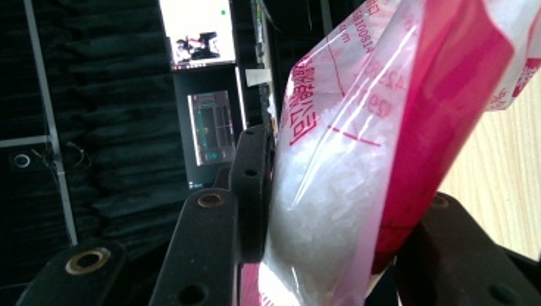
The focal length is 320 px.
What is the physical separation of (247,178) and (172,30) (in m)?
1.876

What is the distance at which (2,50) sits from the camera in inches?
89.41

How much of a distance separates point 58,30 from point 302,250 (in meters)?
2.758

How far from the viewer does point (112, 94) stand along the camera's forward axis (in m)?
2.273

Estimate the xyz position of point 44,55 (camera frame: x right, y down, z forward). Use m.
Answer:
(-1.560, -0.677, 2.261)

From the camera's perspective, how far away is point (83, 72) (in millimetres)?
2265

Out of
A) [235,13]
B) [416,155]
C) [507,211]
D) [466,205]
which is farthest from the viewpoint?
[235,13]

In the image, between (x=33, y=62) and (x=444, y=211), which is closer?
(x=444, y=211)

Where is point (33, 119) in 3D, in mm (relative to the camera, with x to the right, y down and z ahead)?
(-1676, -233, 2311)

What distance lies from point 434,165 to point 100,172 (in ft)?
8.534

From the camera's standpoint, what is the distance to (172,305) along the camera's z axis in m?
0.050

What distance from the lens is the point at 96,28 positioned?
7.323 feet

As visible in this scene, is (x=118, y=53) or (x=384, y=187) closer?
(x=384, y=187)

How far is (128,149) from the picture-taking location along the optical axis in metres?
2.312

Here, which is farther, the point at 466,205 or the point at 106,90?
the point at 106,90

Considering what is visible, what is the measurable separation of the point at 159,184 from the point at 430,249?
2424mm

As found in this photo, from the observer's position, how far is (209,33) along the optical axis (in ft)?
5.758

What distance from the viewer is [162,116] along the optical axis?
2.277 m

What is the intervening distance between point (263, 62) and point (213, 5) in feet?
1.778

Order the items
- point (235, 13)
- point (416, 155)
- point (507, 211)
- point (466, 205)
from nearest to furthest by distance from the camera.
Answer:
point (416, 155)
point (507, 211)
point (466, 205)
point (235, 13)

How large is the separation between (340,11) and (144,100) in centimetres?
152.1

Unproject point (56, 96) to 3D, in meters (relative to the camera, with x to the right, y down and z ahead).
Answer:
(-1.499, -0.397, 2.289)

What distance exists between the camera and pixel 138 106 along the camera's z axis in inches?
89.60
